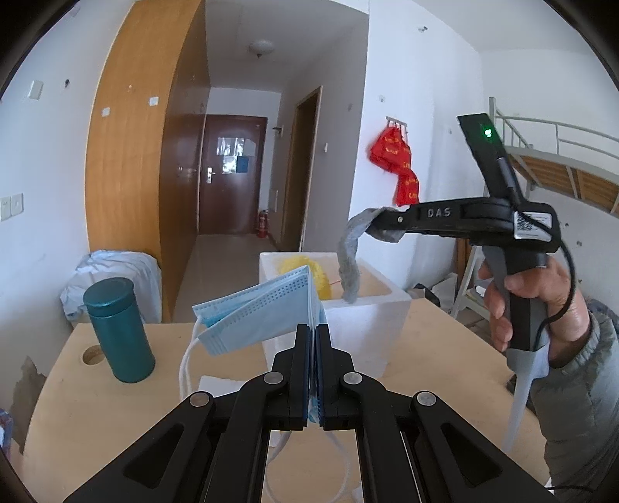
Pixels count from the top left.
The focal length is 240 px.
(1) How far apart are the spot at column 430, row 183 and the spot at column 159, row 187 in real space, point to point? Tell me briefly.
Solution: Roughly 206 cm.
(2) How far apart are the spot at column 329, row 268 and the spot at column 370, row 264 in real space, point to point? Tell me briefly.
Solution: Roughly 150 cm.
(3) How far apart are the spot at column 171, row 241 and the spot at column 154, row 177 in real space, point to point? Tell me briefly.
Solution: Roughly 67 cm.
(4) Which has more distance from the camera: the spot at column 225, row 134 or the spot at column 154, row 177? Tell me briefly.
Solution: Looks like the spot at column 225, row 134.
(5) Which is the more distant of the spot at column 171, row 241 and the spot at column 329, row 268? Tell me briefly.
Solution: That's the spot at column 171, row 241.
